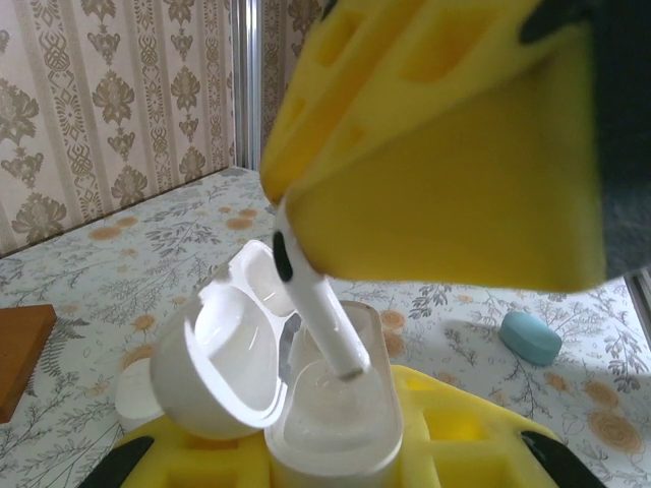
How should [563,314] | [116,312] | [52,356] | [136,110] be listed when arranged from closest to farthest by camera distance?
[52,356] → [116,312] → [563,314] → [136,110]

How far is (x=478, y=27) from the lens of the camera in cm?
4.1

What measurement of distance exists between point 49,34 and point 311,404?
23.21 inches

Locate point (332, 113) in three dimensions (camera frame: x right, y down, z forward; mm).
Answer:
(0, -20, 60)

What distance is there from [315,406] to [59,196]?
1.956 feet

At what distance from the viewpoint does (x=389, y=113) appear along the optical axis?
0.045m

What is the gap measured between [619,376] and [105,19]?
0.735m

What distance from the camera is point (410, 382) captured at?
0.079 m

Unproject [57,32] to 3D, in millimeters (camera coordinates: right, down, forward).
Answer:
(-328, -257, 474)

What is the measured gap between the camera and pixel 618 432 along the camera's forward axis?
324 mm

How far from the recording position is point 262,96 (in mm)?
801

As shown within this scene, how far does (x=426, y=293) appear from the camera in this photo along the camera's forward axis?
478 mm

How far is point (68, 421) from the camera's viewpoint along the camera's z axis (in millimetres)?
293

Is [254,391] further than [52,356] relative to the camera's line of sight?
No

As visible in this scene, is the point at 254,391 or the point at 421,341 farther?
the point at 421,341

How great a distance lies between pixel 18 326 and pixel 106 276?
0.375 feet

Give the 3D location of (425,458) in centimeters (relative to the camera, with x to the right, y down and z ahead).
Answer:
(1.4, 3.1, 5.6)

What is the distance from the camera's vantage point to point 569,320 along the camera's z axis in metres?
0.454

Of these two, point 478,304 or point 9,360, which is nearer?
point 9,360

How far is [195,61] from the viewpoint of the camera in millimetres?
679

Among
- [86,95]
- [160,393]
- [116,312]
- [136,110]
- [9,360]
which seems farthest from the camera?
[136,110]

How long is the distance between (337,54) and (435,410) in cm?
6.4

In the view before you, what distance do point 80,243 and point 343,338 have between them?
54.9 cm
